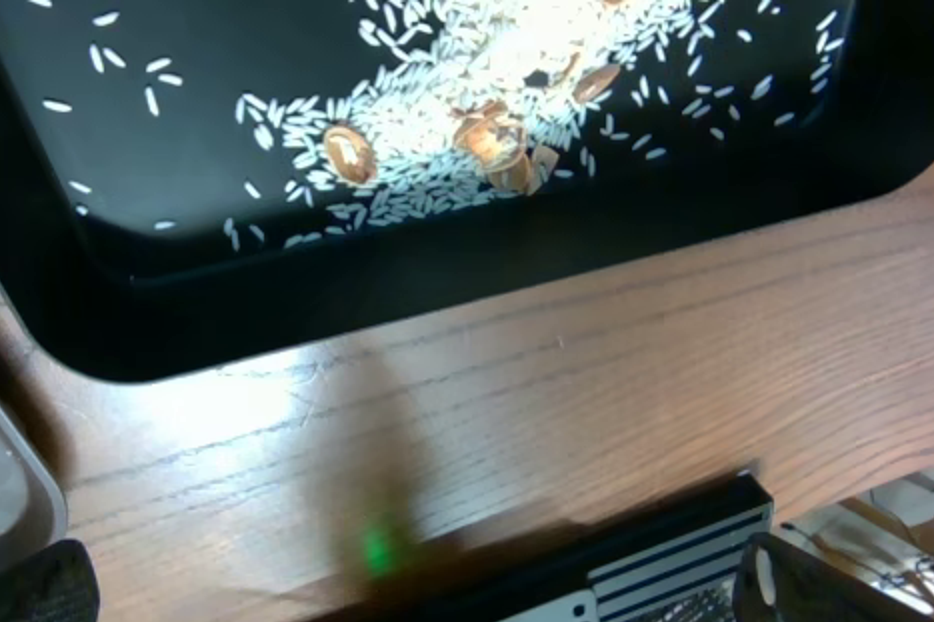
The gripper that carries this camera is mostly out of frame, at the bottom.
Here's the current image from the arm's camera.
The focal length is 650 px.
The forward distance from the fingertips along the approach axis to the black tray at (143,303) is 0.116 metres.
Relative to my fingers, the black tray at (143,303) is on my left.
